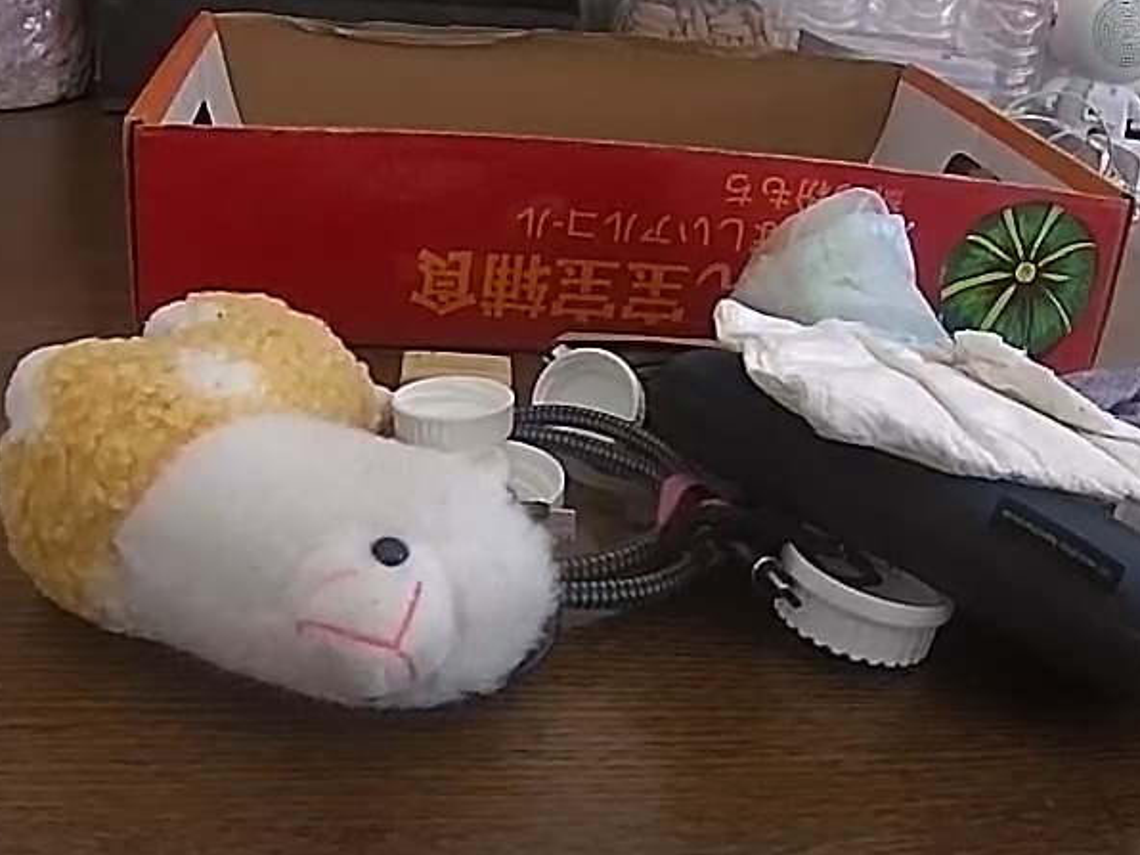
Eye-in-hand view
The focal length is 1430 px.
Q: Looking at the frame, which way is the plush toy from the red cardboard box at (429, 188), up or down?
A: down
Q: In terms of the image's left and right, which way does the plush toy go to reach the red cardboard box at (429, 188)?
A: right
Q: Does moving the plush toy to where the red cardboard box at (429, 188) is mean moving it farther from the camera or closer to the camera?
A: farther
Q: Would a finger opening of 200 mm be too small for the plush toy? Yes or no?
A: No.
